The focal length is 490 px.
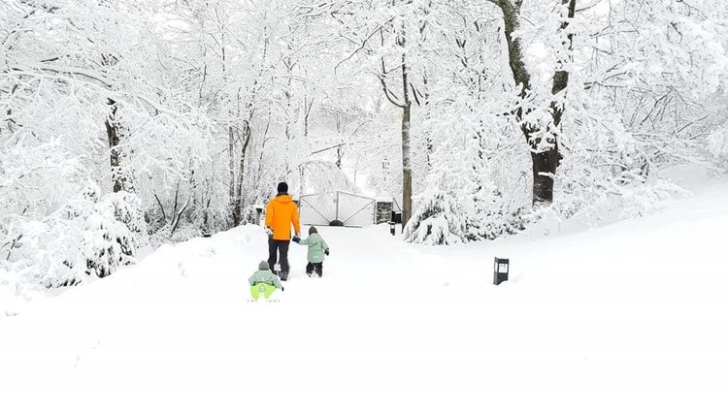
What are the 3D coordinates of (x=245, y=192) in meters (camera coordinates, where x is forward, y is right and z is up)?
(21.70, -5.25, 0.60)

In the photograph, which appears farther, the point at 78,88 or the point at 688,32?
the point at 78,88

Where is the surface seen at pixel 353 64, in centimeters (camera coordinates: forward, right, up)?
(1584, -33, 457)

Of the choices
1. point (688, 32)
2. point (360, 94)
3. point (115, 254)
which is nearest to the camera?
point (688, 32)

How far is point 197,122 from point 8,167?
548cm

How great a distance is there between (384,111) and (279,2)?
13.0 meters

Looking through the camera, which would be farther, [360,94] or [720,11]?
[360,94]

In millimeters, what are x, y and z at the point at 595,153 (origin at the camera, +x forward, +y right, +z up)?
(10281, 4845, 1097)

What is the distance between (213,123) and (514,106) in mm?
8139

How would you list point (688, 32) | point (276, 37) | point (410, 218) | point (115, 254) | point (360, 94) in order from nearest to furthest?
point (688, 32), point (115, 254), point (410, 218), point (276, 37), point (360, 94)

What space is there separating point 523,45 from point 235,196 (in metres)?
13.8

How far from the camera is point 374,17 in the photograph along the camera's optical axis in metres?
12.9

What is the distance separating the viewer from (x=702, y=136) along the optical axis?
35.4 feet

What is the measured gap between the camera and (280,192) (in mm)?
8477

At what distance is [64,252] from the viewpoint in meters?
7.53

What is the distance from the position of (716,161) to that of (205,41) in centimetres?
1659

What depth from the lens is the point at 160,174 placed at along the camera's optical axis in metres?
18.5

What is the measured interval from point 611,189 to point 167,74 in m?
16.4

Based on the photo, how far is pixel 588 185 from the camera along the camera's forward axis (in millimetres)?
9898

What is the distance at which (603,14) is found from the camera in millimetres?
11414

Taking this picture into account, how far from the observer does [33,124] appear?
9.33m

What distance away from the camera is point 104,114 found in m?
10.5
